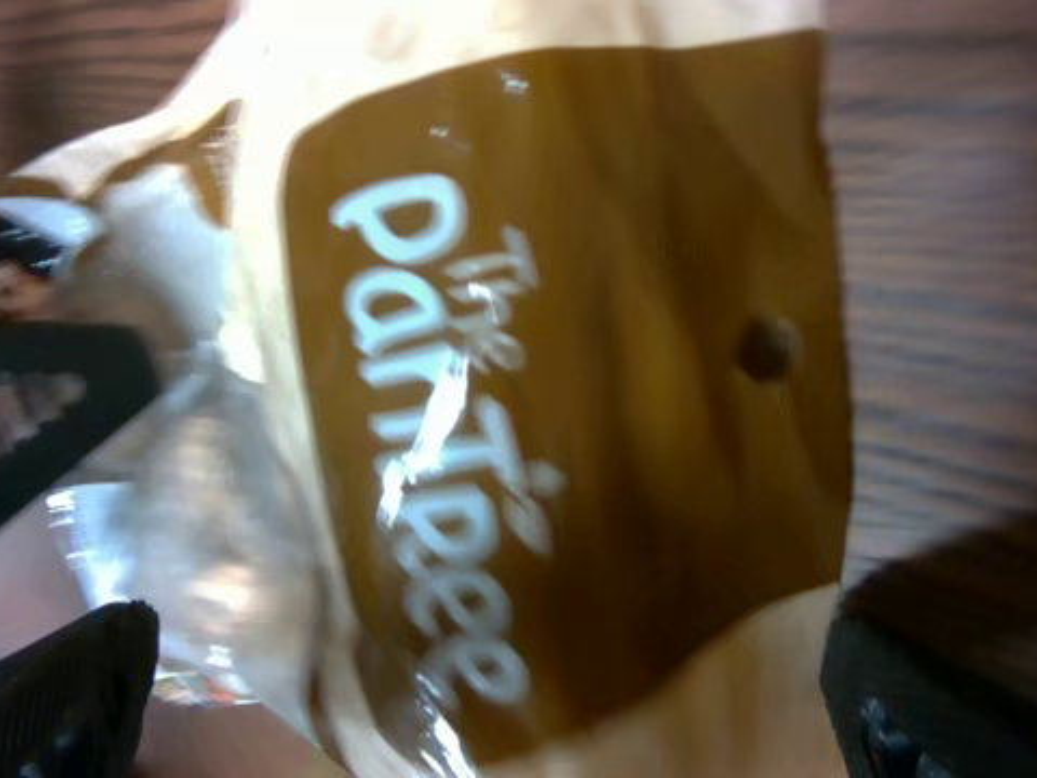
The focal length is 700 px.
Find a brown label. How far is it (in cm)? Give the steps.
Pixel: (560, 204)
Edge pixels: (546, 50), (598, 716)
Size in the image = √((598 - 546)² + (716 - 50)²) = 668 px
Actual size ≈ 9.2 cm
Distance = focal length · actual size / size in the image = 700 · 9.2 / 668 = 9.6 cm
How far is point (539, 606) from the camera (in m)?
0.100
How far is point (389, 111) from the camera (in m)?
0.097
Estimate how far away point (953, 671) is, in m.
0.073
